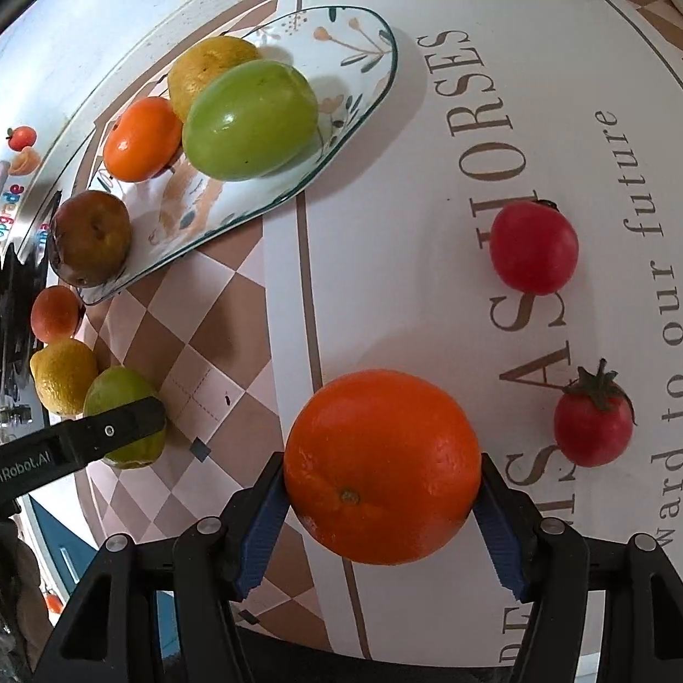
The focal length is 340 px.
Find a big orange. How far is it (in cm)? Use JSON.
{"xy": [382, 458], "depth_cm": 8.2}
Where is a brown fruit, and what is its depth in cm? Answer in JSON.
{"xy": [106, 228], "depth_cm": 14.0}
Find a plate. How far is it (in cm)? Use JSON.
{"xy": [163, 210], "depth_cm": 16.2}
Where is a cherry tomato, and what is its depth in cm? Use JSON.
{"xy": [534, 246], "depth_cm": 9.0}
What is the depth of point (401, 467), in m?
0.082
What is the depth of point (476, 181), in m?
0.115
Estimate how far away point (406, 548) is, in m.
0.085
